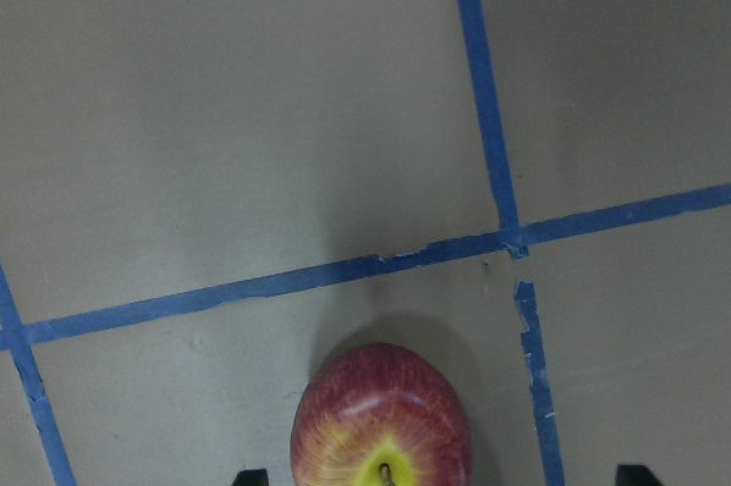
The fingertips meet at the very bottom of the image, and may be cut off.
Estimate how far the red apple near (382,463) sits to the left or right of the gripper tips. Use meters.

0.018m to the left

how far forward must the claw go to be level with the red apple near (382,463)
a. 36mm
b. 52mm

b

